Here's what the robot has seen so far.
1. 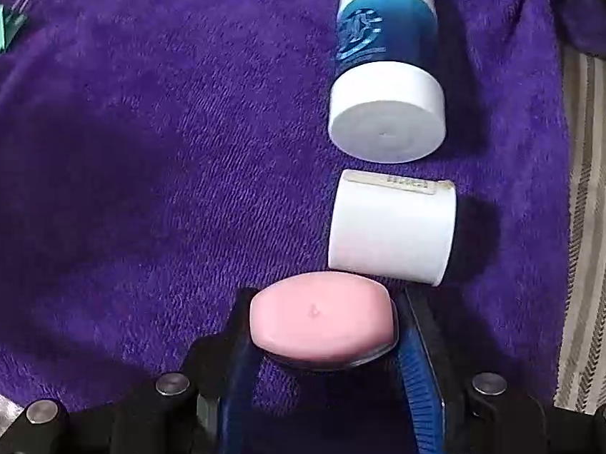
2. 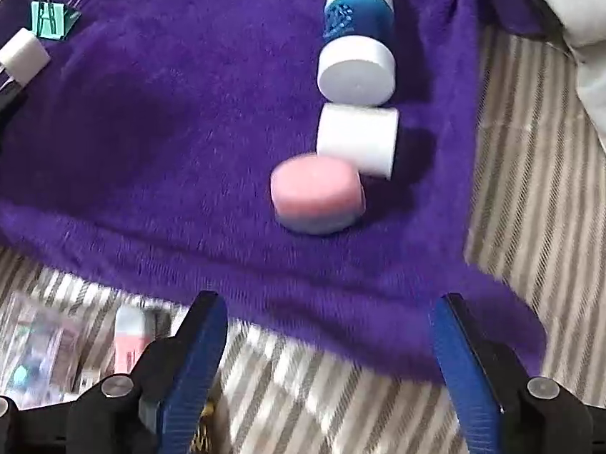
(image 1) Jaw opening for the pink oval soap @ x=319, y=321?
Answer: 23 millimetres.
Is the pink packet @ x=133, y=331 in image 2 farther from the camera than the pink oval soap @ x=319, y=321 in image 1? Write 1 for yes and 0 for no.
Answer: 1
